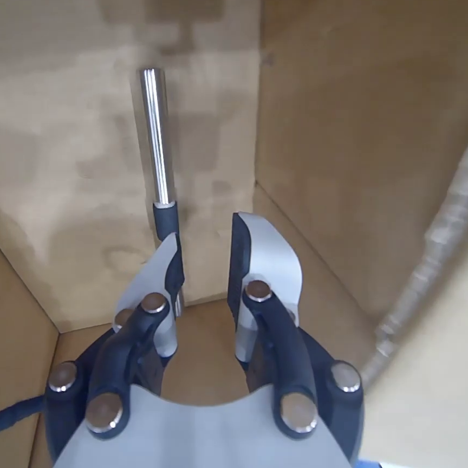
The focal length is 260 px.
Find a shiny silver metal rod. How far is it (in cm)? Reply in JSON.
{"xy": [151, 78], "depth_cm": 14.7}
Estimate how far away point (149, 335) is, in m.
0.079
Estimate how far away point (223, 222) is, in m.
0.242
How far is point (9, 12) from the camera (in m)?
0.125
